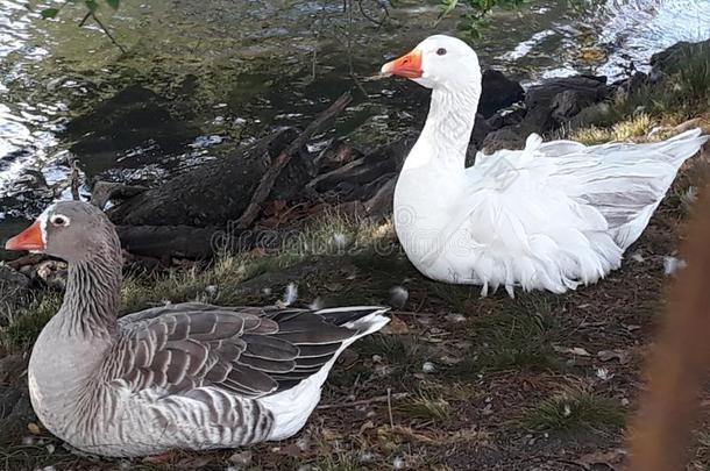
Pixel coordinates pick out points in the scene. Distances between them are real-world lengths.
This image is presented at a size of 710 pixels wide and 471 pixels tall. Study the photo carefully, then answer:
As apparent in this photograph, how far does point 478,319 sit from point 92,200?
4.32 metres

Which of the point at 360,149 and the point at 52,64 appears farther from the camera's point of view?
the point at 52,64

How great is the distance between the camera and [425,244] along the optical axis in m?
4.61

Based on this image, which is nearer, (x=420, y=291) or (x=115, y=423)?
(x=115, y=423)

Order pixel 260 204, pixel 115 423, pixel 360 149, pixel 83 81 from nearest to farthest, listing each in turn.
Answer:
pixel 115 423 < pixel 260 204 < pixel 360 149 < pixel 83 81

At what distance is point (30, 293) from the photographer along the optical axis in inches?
239

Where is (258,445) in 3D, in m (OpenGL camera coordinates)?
(-0.40, -0.89, -3.74)

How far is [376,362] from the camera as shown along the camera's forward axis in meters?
4.21

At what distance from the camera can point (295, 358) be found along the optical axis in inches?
144

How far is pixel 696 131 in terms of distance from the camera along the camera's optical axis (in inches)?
195

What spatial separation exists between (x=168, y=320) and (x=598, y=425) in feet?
5.96

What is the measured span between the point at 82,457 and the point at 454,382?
5.38 feet

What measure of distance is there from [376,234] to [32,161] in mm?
4948

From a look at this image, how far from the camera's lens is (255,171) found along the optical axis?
736cm

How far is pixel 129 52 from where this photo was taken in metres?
11.7

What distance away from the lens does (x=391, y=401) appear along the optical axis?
3906 mm

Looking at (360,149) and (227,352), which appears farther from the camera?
(360,149)

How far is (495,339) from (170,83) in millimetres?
7712

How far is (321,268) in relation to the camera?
503cm

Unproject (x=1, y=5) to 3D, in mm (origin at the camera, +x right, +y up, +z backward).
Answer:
(-5086, 3318, -12758)

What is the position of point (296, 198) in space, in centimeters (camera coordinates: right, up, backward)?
(-50, 31, -748)

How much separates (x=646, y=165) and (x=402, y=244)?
1365 mm

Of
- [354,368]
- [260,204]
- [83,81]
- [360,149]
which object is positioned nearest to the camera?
[354,368]
